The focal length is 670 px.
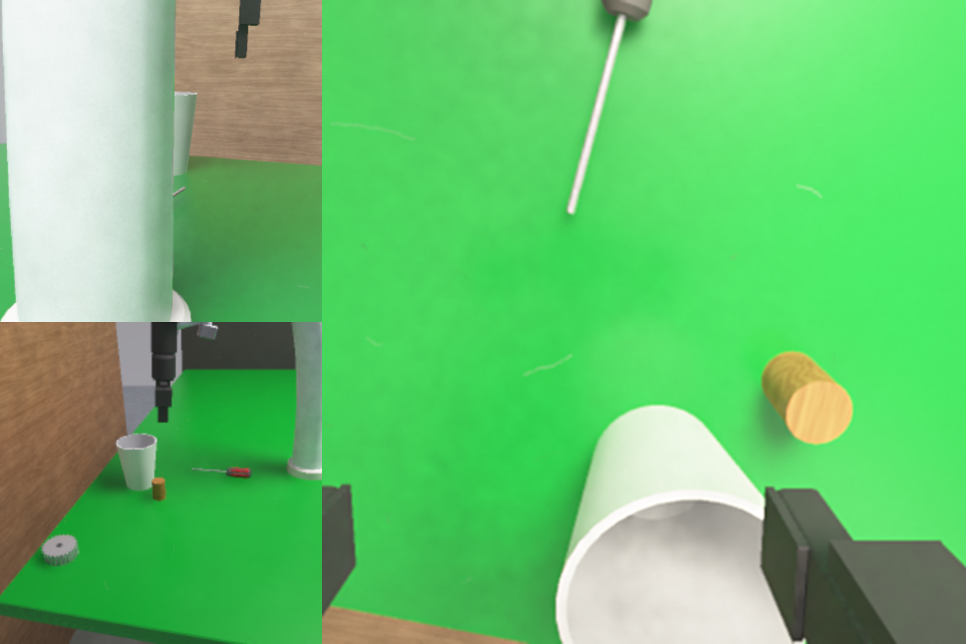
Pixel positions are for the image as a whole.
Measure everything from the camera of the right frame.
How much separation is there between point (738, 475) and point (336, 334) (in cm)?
18.2

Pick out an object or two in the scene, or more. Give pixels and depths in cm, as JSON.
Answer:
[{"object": "cylinder", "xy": [805, 398], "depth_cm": 27.0}, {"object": "screwdriver", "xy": [623, 15], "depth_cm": 25.5}, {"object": "cup", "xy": [666, 545], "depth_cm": 30.2}]

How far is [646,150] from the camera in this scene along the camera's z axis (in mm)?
280

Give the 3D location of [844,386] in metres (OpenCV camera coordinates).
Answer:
(0.092, 0.030, 0.314)

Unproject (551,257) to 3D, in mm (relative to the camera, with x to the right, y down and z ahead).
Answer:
(-40, -28, 288)

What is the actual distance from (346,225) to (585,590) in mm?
177

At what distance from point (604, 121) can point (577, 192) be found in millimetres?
32

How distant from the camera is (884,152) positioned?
288 mm

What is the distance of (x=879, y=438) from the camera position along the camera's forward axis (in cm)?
32.2

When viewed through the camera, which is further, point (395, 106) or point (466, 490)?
point (466, 490)

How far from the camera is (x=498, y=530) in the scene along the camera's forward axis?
319mm

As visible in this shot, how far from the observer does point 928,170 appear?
0.957 feet

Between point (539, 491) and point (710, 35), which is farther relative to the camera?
point (539, 491)

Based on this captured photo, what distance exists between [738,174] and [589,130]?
6.7 centimetres

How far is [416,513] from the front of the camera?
313mm

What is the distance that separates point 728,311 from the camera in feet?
0.98

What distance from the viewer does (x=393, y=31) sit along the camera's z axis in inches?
10.23
